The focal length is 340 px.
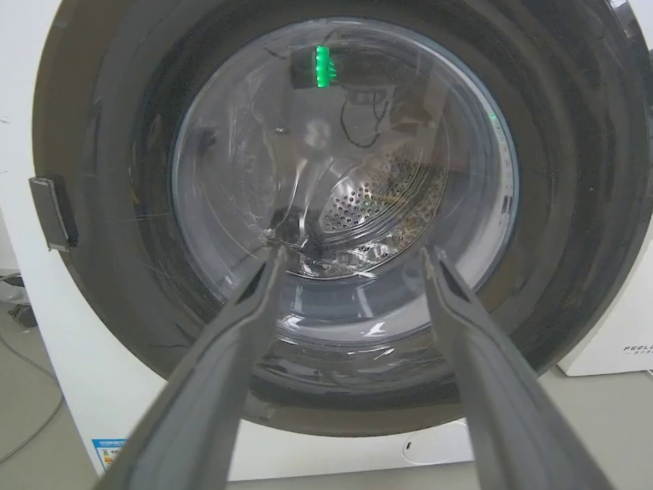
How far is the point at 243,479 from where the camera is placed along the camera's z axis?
0.526 metres

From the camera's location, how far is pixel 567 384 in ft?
2.423

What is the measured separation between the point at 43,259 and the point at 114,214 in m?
0.099

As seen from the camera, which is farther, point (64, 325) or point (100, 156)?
point (64, 325)

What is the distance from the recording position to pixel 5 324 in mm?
835

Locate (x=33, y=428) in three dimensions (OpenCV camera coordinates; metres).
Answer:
(-0.505, 0.316, 0.611)

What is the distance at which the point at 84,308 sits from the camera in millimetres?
363

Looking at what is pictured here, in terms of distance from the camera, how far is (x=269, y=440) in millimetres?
477

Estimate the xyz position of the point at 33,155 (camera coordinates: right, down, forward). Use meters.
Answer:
(-0.225, -0.069, 0.271)

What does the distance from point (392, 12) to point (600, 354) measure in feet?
2.762

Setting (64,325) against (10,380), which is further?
(10,380)

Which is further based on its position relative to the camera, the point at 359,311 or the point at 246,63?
the point at 359,311

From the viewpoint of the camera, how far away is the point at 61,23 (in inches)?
9.09

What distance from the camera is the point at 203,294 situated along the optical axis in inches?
14.23

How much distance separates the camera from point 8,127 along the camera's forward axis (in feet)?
0.924

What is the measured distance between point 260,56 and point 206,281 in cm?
22.3

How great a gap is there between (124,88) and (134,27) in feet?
0.145

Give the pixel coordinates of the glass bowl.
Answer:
[341, 189]
